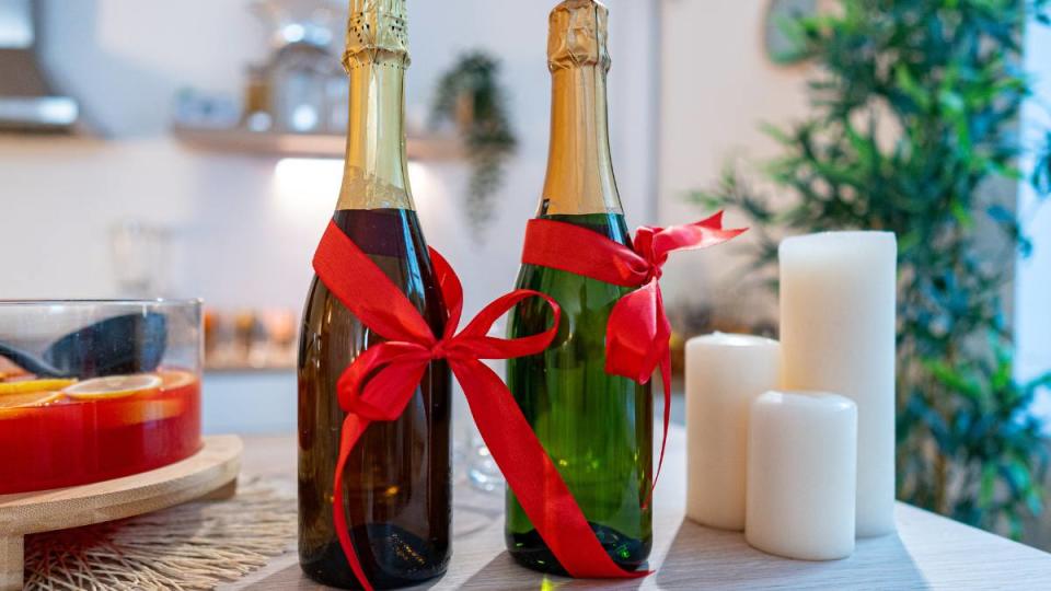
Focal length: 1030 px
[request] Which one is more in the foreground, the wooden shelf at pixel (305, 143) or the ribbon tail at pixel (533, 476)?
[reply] The ribbon tail
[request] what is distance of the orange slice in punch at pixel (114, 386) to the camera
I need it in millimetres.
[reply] Around 578 mm
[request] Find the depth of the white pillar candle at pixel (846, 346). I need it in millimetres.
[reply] Around 625 mm
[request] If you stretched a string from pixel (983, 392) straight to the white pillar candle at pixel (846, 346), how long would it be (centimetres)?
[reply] Around 62.2 cm
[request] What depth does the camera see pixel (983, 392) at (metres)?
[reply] Around 1.154 m
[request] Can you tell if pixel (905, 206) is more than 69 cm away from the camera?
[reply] Yes
